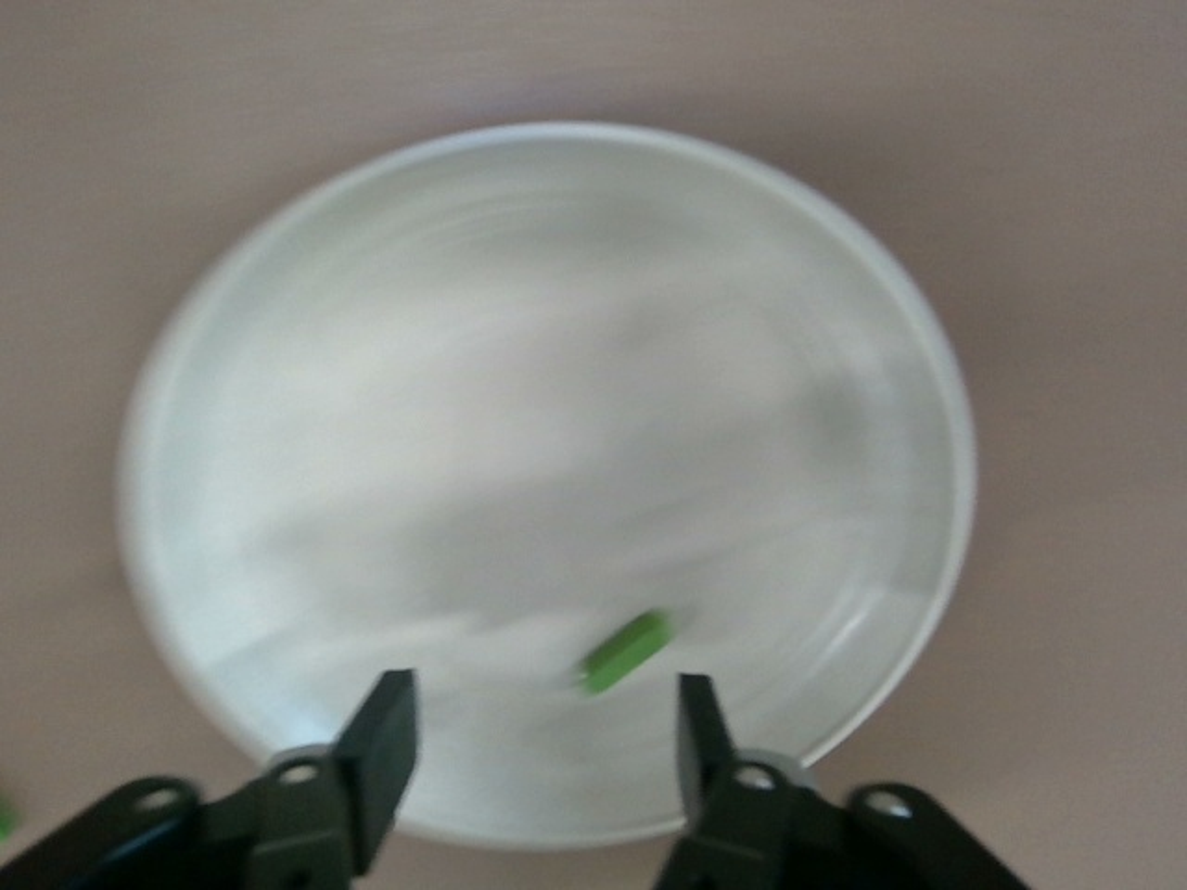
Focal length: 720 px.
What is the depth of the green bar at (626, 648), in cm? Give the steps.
True span ≈ 3.6 cm
Endpoints: (579, 686), (671, 614)
Apparent span = √((671 − 579)² + (686 − 614)²) = 117 px
Distance = focal length × true span ÷ apparent span = 720 × 3.6 ÷ 117 = 22.2 cm
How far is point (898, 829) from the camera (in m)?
0.10
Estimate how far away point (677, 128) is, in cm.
15.9
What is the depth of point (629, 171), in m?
0.14
